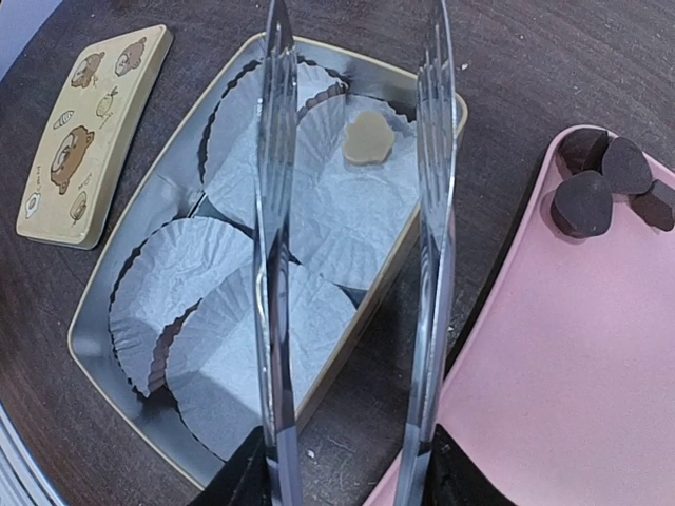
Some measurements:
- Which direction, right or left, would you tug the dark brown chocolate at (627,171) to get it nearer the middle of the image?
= left
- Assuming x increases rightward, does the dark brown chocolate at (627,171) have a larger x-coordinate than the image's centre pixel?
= yes
